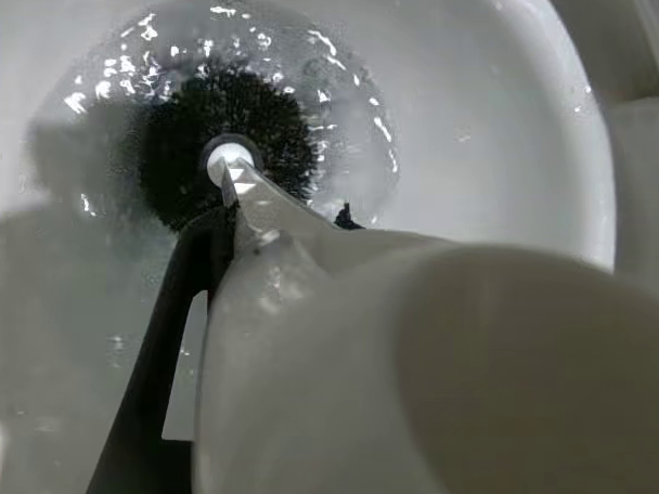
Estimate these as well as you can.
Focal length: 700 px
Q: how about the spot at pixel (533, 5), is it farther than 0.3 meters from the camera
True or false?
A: false
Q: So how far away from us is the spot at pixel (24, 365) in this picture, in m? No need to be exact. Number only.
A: 0.26
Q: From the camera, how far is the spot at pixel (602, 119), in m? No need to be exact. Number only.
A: 0.25
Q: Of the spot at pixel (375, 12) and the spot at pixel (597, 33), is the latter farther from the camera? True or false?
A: false
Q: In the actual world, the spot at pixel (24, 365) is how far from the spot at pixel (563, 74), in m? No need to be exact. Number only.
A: 0.22
